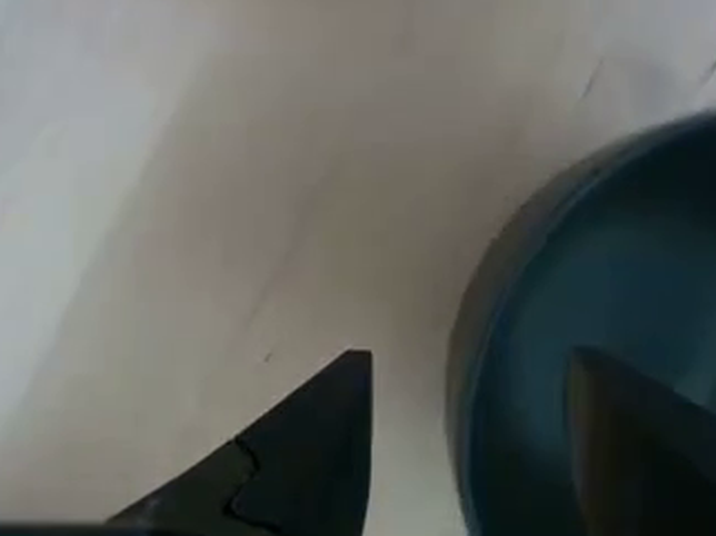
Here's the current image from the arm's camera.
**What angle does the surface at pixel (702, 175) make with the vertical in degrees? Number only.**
34

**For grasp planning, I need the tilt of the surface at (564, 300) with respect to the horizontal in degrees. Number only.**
4

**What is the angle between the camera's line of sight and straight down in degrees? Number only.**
17

